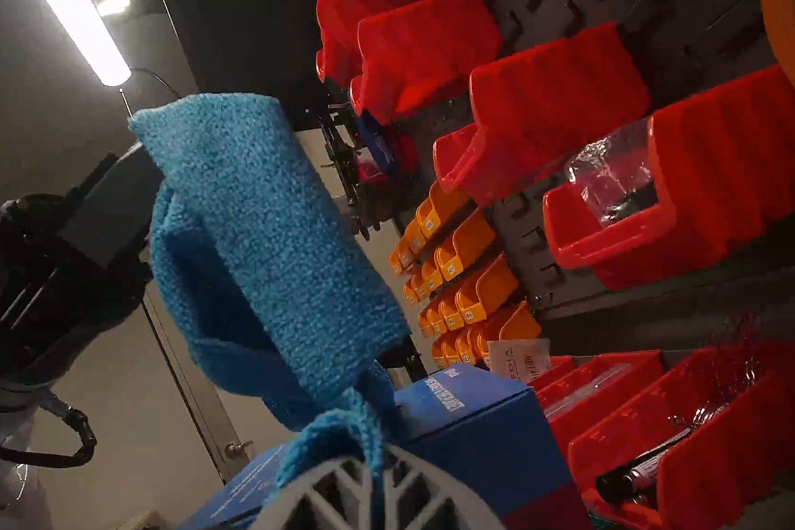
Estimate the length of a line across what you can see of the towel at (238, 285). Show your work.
Actual size ≈ 7.0 cm
Edge pixels: (176, 323), (343, 223)
Apparent size = sqrt((343 - 176)^2 + (323 - 223)^2) = 195 px
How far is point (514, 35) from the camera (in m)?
0.439
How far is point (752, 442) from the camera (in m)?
0.251
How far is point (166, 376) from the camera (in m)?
2.516
